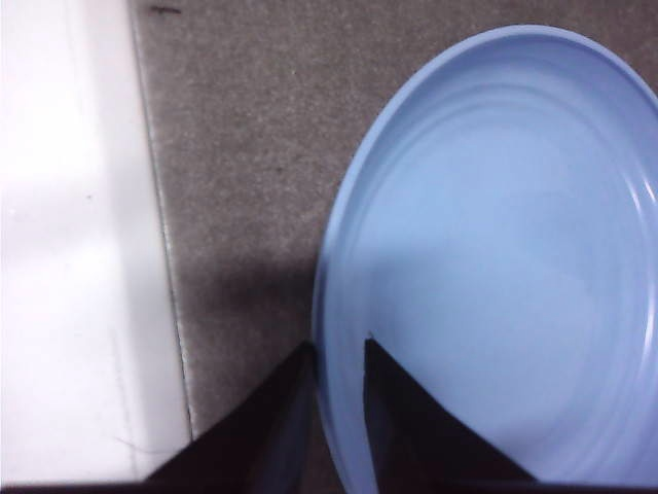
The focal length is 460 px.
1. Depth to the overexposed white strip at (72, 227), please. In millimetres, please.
129 mm.
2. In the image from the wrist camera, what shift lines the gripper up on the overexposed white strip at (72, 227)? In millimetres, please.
Left: 74 mm, up: 30 mm.
